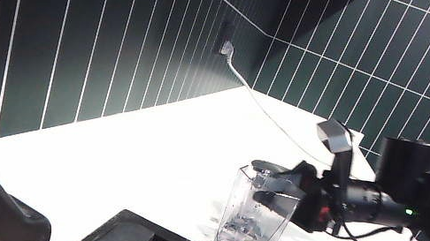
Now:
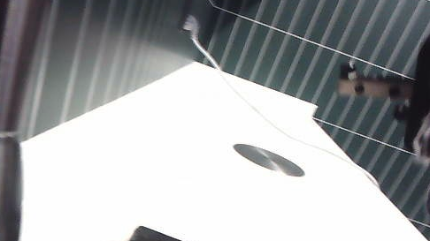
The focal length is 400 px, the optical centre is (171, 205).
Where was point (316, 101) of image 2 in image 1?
[364, 130]
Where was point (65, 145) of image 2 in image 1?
[76, 139]
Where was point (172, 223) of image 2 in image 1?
[158, 212]
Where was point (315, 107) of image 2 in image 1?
[362, 136]
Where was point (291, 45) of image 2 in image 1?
[342, 74]
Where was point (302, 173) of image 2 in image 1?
hidden
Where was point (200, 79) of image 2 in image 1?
[244, 102]
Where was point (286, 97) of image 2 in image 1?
hidden
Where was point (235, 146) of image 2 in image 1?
[255, 162]
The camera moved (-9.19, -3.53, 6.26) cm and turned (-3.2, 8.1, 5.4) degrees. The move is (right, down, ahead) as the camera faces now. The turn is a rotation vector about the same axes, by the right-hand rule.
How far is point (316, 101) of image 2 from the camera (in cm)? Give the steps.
Match in image 1: (364, 130)
Lens distortion: small
Without the rotation = (364, 130) rotated by (3.2, -8.1, -5.4) degrees = (292, 97)
Parallax in x = 292 - 316 = -24 px
Pixels from centre = 292 - 171 = 121 px
Depth = (focal length * move right - pixels from centre * move ahead) / parallax = (400 * (-9.19) - 121 * 6.26) / (-24) = (-3676 - 757.46) / (-24) = -4433.46 / (-24) = 184.7 cm
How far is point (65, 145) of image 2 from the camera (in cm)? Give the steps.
Match in image 1: (76, 139)
Lens distortion: small
Without the rotation = (76, 139) rotated by (3.2, -8.1, -5.4) degrees = (5, 125)
Parallax in x = 5 - 65 = -60 px
Pixels from centre = 5 - 171 = -166 px
Depth = (focal length * move right - pixels from centre * move ahead) / parallax = (400 * (-9.19) - (-166) * 6.26) / (-60) = (-3676 - (-1039.16)) / (-60) = -2636.84 / (-60) = 43.9 cm
